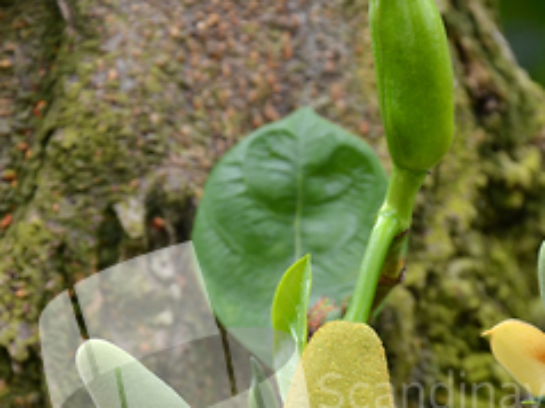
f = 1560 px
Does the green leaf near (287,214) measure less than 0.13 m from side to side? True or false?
true
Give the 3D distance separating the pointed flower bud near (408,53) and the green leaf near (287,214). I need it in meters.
about 0.110 m
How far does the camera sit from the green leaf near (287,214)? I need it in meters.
about 0.538 m
